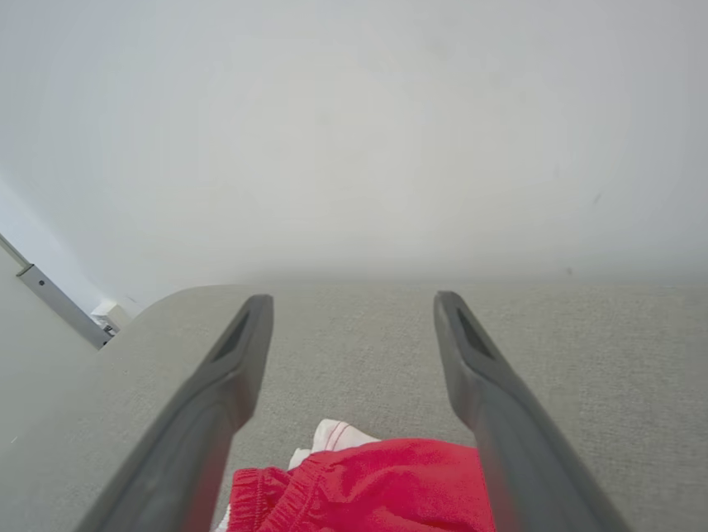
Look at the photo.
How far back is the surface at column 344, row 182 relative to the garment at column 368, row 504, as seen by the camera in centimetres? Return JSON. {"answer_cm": 32.5}
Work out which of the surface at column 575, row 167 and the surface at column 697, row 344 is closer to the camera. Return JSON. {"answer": "surface at column 697, row 344"}
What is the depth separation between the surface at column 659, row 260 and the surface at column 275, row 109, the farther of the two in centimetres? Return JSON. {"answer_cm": 10.6}
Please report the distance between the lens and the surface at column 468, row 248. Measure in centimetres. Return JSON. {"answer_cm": 50.5}
